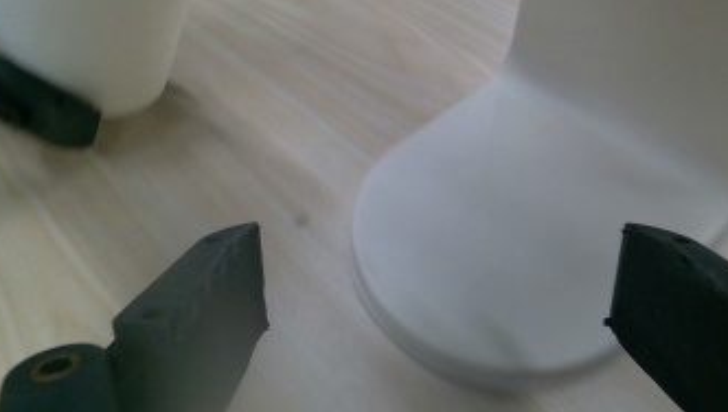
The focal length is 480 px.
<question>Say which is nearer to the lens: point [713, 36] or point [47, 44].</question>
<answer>Looks like point [713, 36].</answer>
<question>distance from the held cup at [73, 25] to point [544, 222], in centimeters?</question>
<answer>approx 18 centimeters</answer>
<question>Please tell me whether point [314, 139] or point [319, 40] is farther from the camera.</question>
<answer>Point [319, 40], I'd say.</answer>
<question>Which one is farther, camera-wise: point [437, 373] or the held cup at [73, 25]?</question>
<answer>It would be the held cup at [73, 25].</answer>
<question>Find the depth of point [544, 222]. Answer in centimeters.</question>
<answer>About 15 centimeters from the camera.</answer>
